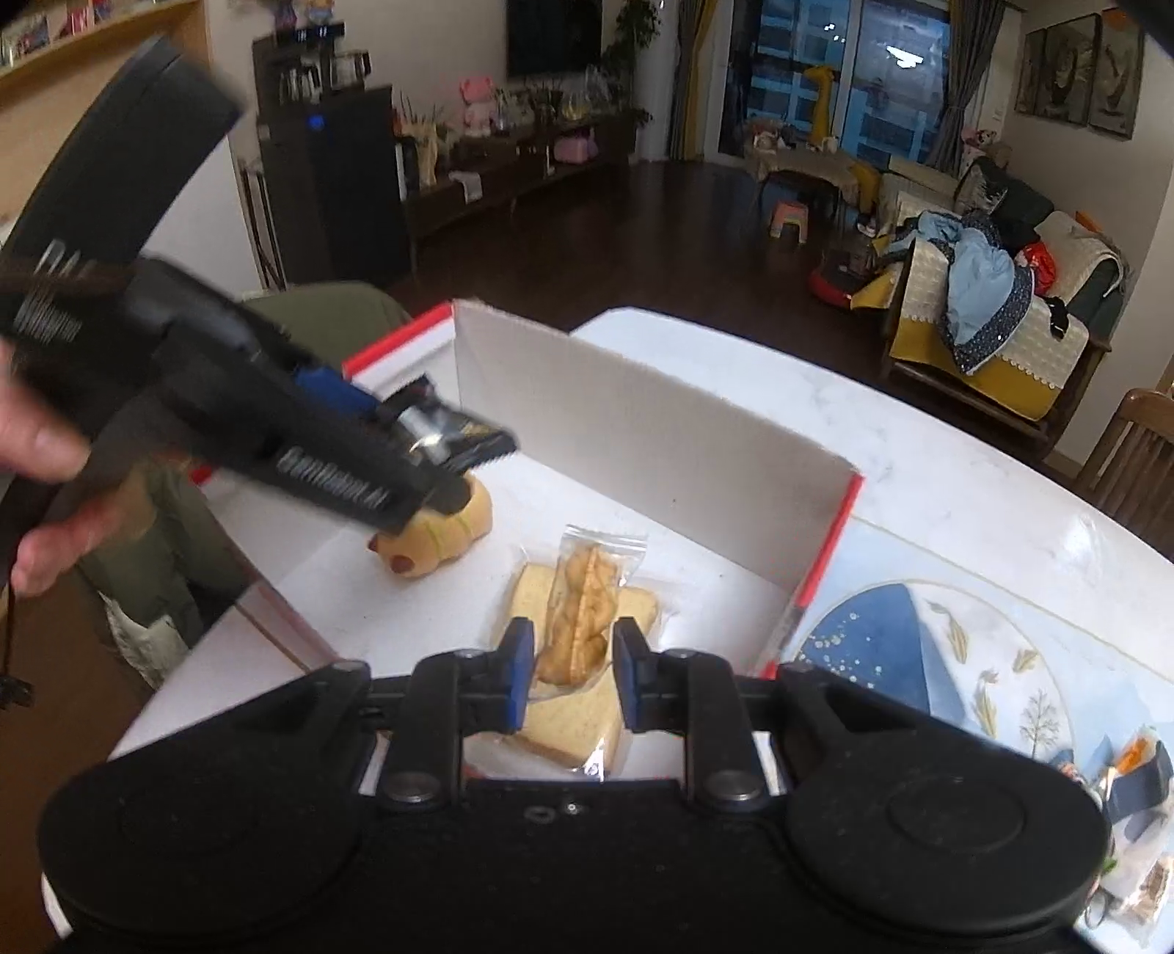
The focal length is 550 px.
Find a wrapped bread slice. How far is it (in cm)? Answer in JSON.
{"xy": [569, 727], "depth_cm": 24.2}
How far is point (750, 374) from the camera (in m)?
0.48
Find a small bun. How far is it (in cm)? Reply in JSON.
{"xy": [441, 536], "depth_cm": 30.5}
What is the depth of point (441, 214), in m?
2.25
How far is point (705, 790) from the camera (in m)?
0.06
